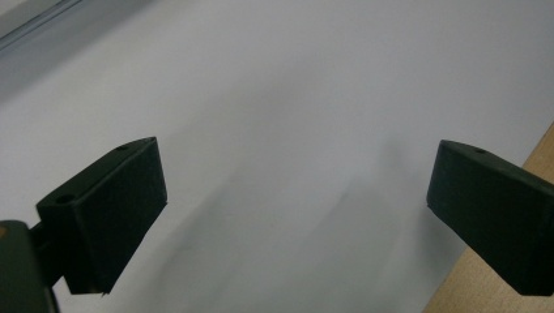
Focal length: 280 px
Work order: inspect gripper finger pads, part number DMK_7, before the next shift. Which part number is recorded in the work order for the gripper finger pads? The recorded part number is DMK_7.
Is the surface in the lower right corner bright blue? No, it is brown.
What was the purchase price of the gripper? The photograph cannot show that.
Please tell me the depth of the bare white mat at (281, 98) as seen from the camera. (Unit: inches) 5.5 in
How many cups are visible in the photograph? There are none.
